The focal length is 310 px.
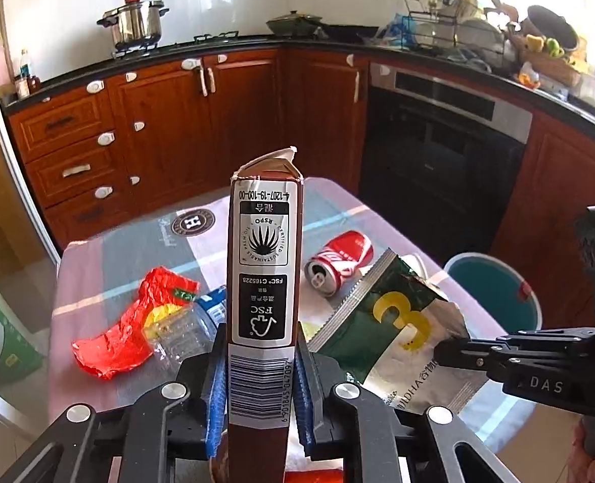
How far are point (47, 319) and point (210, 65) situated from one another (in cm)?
119.5

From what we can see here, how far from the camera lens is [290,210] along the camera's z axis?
86 mm

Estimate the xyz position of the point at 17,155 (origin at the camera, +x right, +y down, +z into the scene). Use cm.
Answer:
(-104.5, -35.2, 78.9)

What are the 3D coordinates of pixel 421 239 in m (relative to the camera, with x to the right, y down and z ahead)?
(0.461, -0.010, 1.090)

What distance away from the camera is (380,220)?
56.1 cm

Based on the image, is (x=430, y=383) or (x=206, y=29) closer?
(x=430, y=383)

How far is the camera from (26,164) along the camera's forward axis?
2.717ft

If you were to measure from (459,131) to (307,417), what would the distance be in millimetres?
941

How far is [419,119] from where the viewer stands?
89.8 centimetres

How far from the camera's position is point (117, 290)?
0.403 m

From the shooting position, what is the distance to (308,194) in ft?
2.060

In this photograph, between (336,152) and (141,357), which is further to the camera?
(336,152)

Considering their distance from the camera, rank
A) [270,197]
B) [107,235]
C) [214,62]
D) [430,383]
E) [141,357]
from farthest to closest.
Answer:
[214,62] → [107,235] → [141,357] → [430,383] → [270,197]

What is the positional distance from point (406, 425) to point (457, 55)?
1002 mm

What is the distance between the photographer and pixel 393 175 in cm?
109.4

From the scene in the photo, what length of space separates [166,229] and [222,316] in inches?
11.41

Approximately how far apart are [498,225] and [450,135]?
0.299 m

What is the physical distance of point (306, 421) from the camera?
0.070 metres

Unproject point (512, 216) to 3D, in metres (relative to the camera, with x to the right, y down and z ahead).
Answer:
(0.620, -0.076, 0.735)

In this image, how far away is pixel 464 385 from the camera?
7.10 inches

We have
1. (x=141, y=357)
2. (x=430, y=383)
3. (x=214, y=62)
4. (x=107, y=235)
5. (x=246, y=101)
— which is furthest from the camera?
(x=246, y=101)

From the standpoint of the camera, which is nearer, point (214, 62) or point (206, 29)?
point (214, 62)

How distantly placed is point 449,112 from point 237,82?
2.918ft
